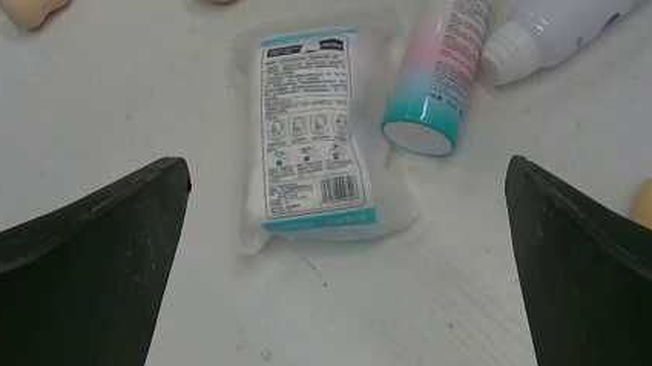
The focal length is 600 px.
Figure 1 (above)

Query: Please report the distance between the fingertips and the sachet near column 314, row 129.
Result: Around 7.4 inches.
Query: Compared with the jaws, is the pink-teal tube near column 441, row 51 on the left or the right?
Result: Right.
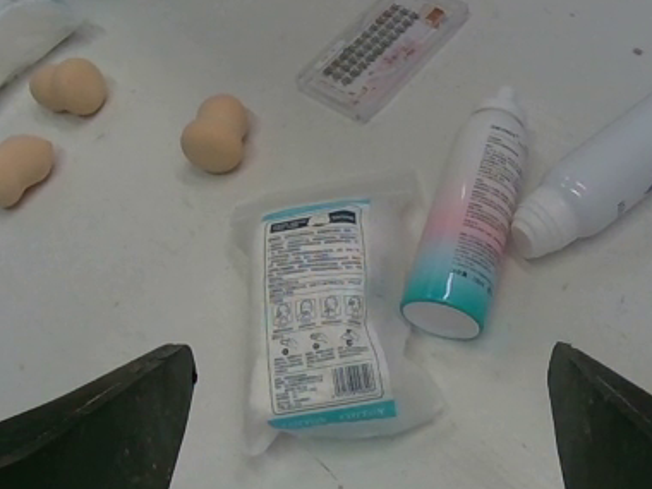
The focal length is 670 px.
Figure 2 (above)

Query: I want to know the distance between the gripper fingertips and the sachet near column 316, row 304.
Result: Around 7.4 inches.
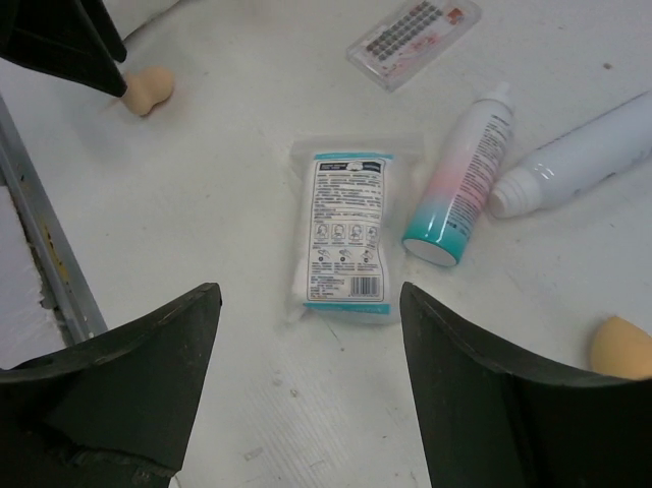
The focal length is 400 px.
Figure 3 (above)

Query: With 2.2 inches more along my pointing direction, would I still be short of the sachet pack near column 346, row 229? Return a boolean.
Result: True
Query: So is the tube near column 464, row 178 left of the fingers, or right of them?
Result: Right.
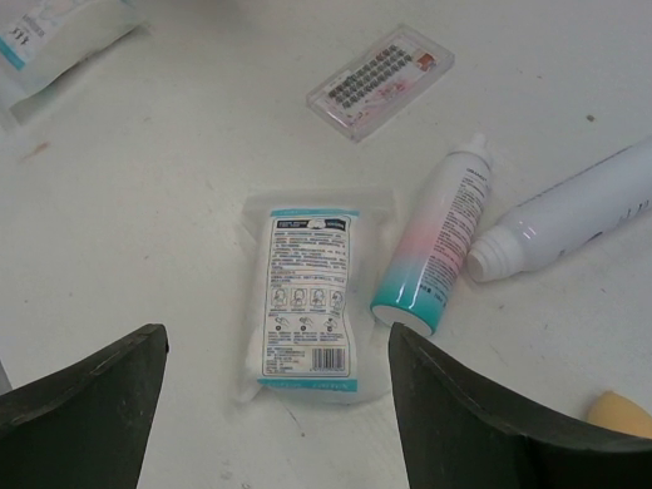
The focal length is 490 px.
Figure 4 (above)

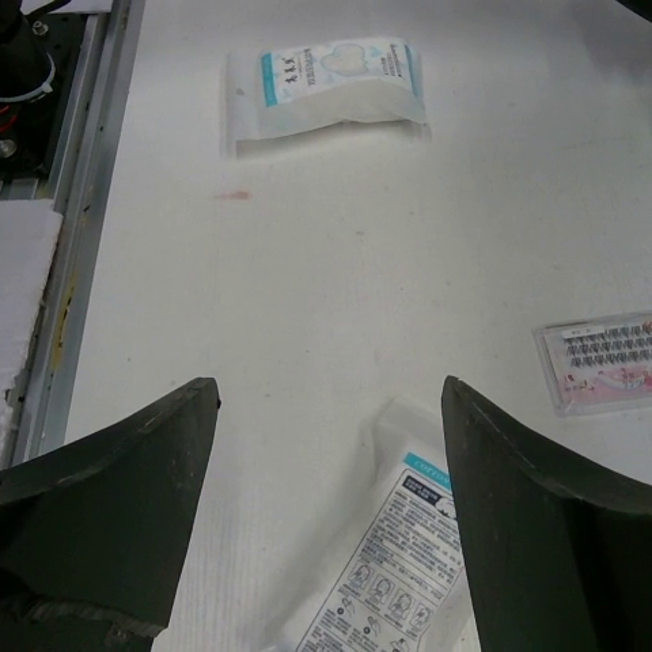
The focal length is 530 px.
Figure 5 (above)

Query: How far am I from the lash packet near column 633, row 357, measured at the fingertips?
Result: Around 11.7 inches.
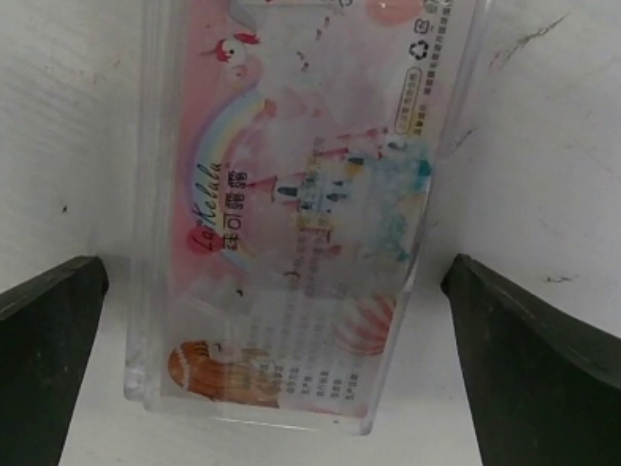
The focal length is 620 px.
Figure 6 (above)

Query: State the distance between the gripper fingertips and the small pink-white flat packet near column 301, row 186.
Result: Around 1.2 inches.
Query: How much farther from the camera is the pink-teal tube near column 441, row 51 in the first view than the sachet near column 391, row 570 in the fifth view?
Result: 3.0 inches.
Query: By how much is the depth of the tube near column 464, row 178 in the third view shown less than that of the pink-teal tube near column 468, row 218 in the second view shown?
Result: 2.5 inches.
